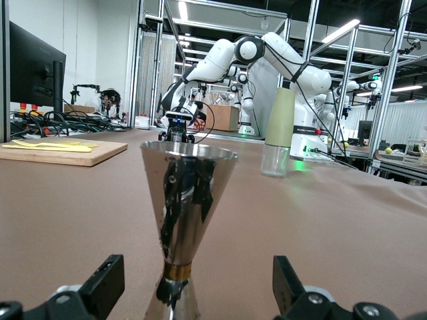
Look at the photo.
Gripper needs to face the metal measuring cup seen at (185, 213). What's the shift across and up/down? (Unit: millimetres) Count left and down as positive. (+4, -43)
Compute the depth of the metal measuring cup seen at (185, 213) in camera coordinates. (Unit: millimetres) 118
